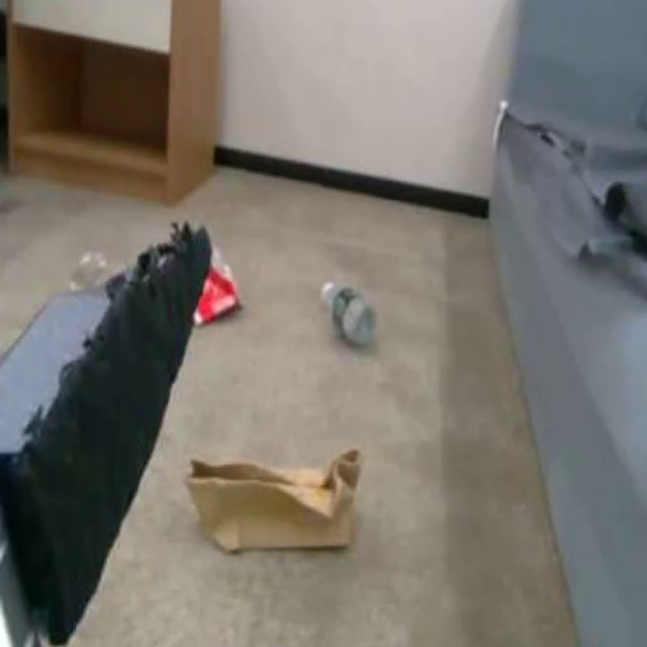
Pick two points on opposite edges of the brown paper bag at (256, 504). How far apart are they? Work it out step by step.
Actual span: about 16.6 cm
Edges: (196, 508), (353, 498)
Apparent span = sqrt((353 - 196)^2 + (508 - 498)^2) = 157 px
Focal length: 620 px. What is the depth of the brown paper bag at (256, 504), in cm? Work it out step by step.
Depth = focal length * actual span / apparent span = 620 * 16.6 / 157 = 65.6 cm
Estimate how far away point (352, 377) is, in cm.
100.3
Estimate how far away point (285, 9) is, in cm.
178.8
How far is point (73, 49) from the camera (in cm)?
167.2
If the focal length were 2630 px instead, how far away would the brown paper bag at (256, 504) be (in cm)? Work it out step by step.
Depth = focal length * actual span / apparent span = 2630 * 16.6 / 157 = 278.1 cm
